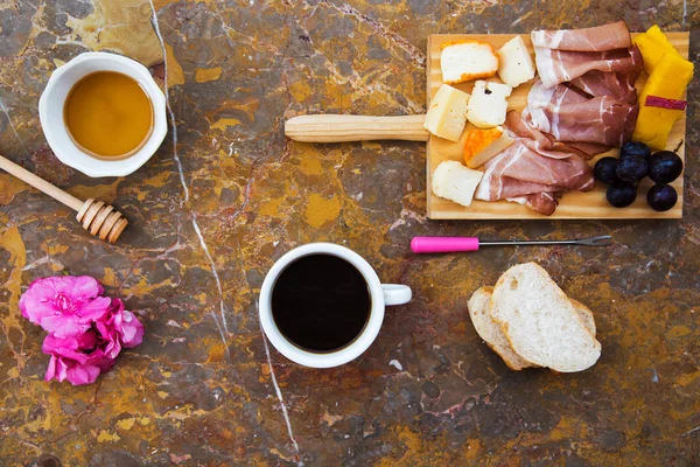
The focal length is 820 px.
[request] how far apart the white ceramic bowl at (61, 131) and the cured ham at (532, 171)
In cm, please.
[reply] 32.0 centimetres
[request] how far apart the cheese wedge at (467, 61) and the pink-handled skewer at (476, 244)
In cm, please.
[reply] 12.7 centimetres
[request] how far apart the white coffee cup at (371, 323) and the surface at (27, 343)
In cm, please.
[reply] 25.6 centimetres
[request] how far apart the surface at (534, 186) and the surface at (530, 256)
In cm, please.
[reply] 5.4 centimetres
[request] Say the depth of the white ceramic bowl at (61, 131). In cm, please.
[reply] 54.9 centimetres
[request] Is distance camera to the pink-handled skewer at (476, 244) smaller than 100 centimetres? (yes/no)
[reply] yes
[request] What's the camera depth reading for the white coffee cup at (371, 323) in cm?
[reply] 51.7 centimetres
